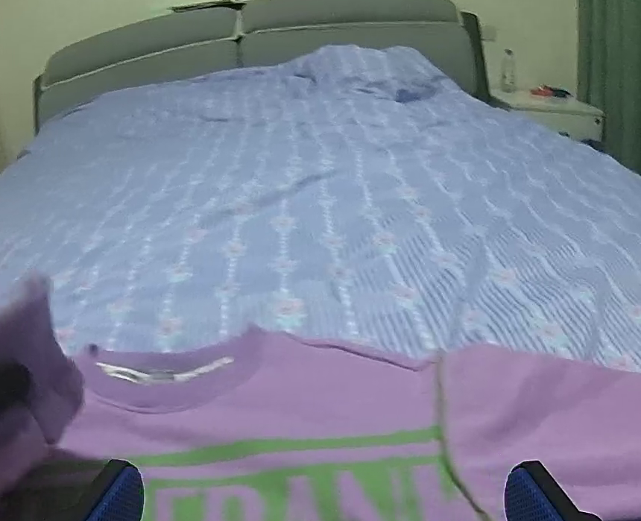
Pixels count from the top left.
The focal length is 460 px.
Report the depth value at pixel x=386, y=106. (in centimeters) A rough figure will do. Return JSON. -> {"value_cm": 100}
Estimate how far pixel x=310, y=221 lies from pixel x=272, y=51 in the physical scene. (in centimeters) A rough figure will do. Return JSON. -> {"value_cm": 133}
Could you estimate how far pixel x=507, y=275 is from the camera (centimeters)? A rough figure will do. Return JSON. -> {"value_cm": 39}
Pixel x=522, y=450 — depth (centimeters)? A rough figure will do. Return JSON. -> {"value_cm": 23}
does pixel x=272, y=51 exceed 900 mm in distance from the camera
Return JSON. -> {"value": true}
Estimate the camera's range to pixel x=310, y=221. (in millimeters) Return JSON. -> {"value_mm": 507}
